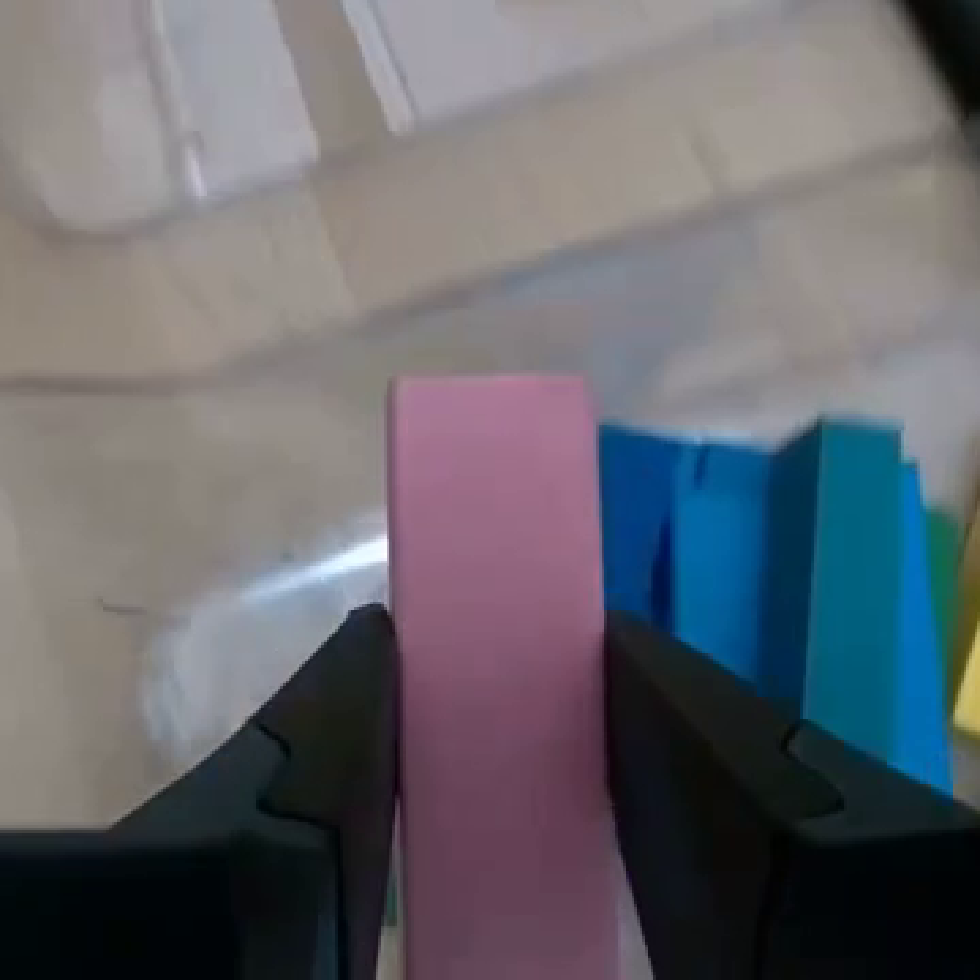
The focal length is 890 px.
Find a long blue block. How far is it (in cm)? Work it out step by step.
Location: (834, 543)
Edges: (766, 586), (899, 590)
Span in the image = sqrt((899 - 766)^2 + (590 - 586)^2) = 133 px
Actual span ≈ 2.1 cm
Depth = focal length * actual span / span in the image = 890 * 2.1 / 133 = 14.1 cm
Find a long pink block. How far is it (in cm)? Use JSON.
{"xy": [496, 521], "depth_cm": 9.7}
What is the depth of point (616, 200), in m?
0.22
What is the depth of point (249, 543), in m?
0.20
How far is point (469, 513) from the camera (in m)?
0.10
